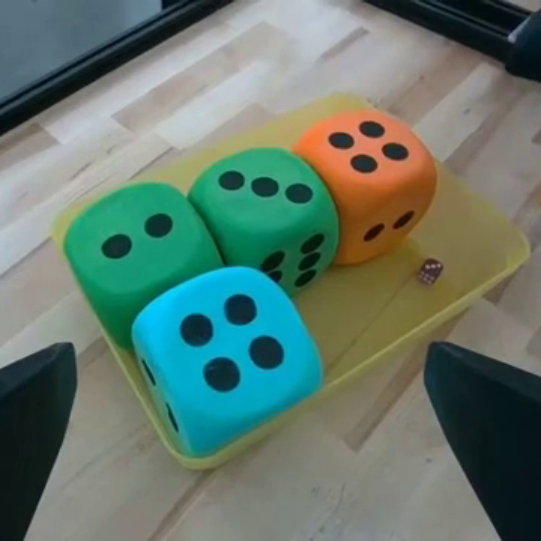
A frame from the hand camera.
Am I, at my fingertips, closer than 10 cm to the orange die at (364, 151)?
no

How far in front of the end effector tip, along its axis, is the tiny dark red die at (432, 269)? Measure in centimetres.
24 cm

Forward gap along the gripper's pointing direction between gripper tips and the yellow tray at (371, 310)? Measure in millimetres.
221 mm

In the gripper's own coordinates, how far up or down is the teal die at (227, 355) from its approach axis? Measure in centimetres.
down: 6 cm

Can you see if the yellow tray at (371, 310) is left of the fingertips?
no

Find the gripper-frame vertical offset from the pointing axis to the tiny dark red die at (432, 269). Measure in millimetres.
down: 62 mm

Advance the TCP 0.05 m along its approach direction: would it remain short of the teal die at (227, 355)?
yes

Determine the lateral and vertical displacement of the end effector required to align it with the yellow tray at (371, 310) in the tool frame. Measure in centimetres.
right: 10 cm, then down: 9 cm

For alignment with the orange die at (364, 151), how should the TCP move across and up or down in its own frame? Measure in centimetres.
right: 9 cm, then up: 2 cm

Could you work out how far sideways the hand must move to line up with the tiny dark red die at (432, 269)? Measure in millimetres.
right: 150 mm

